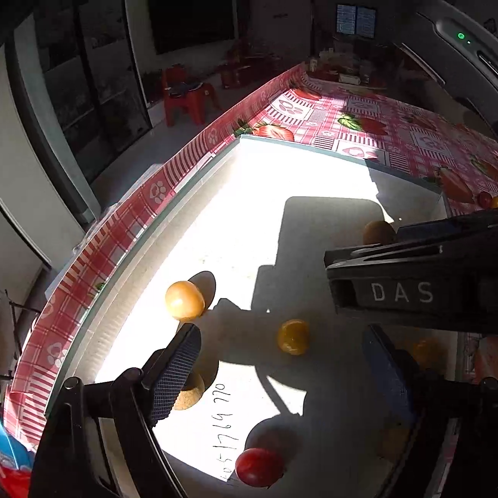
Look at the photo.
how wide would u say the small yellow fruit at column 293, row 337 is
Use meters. ~0.018 m
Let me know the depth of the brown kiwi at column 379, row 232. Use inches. ~6.2 in
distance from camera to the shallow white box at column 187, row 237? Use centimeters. ~17.4 cm
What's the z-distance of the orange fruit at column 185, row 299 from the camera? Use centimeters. ~12.6 cm
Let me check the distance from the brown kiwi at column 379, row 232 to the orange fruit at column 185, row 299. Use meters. ~0.135 m
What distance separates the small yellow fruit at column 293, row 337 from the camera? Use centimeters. ~11.9 cm
